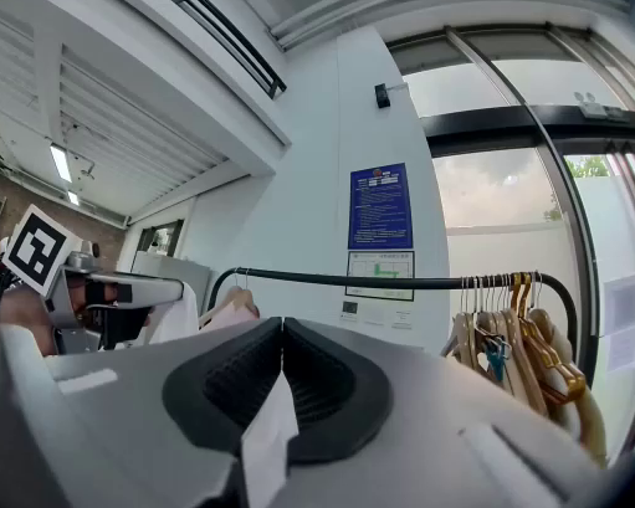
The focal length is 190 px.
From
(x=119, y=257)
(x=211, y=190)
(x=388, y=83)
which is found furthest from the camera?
(x=119, y=257)

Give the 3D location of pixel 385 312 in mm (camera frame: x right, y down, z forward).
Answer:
(290, 249, 789)

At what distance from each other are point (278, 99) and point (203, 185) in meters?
1.32

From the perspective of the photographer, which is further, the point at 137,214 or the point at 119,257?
the point at 119,257

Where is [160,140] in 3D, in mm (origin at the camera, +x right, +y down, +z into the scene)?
(-1490, -1060, 1223)

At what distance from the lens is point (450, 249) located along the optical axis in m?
1.01

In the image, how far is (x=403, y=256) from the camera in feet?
2.66

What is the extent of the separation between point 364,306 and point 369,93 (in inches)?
56.43

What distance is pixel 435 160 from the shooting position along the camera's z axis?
117.5 cm

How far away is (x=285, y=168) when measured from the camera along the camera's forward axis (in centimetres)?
130.1

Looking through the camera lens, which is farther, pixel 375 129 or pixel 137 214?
pixel 137 214

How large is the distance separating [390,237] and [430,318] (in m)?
0.38

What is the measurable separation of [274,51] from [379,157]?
243.8 centimetres

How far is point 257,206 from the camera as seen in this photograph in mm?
1332

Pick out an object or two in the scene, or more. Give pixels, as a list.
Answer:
- cloth (265, 442)
- rail (392, 282)

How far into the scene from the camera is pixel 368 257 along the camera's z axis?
87.8 cm

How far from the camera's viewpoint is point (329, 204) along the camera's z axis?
1044mm

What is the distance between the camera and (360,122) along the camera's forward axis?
107.3 centimetres
